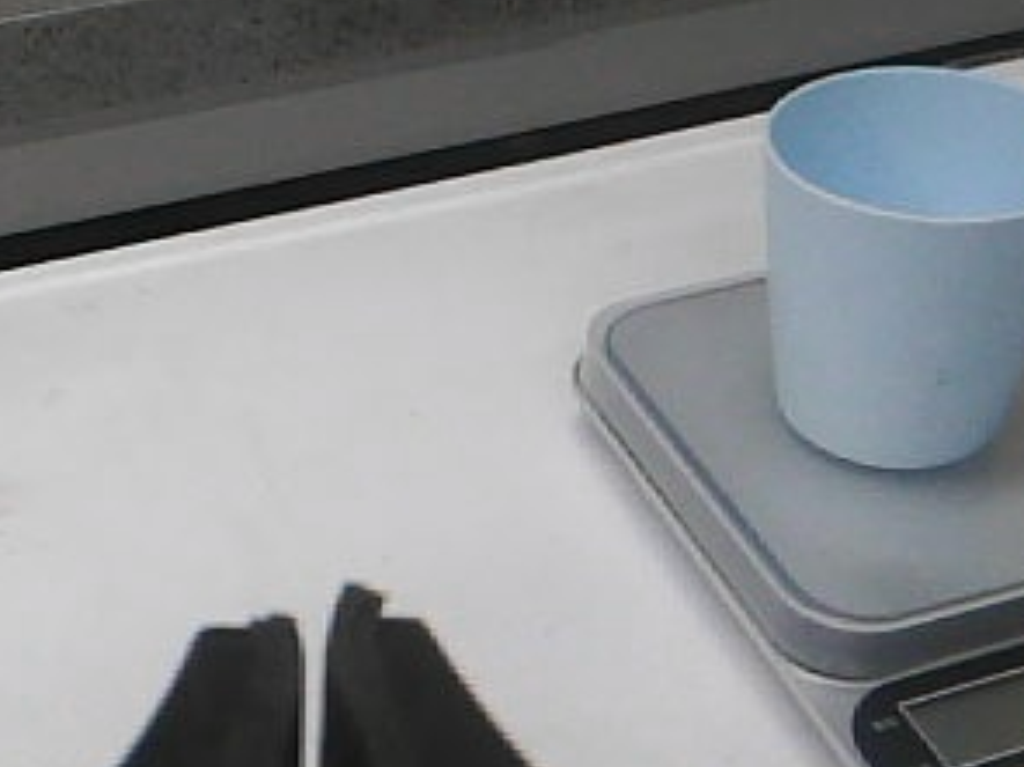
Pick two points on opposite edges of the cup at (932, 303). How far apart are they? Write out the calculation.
Physical span ≈ 10.0 cm
Edges: (932, 71), (932, 466)
Apparent span = 466 - 71 = 395 px
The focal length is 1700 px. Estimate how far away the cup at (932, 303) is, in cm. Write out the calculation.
Distance = focal length · physical span / apparent span = 1700 · 10.0 / 395 = 43.0 cm
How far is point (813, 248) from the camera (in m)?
0.404
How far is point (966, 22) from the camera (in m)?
0.700
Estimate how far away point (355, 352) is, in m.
0.561
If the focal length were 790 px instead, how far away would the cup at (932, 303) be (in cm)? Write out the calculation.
Distance = focal length · physical span / apparent span = 790 · 10.0 / 395 = 20.0 cm
